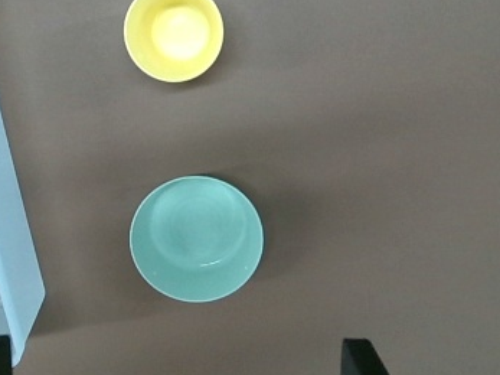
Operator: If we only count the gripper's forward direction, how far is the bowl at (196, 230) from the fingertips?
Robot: 37.7 cm along the approach axis.
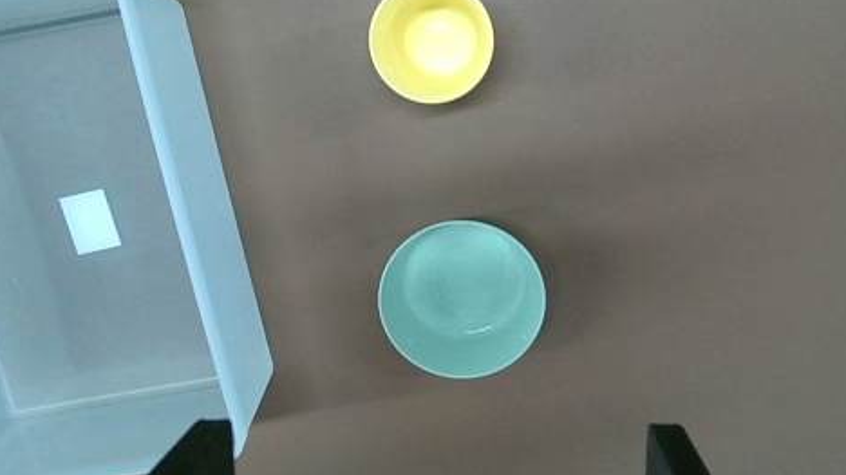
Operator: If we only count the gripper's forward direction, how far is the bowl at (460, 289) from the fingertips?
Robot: 37.8 cm along the approach axis.
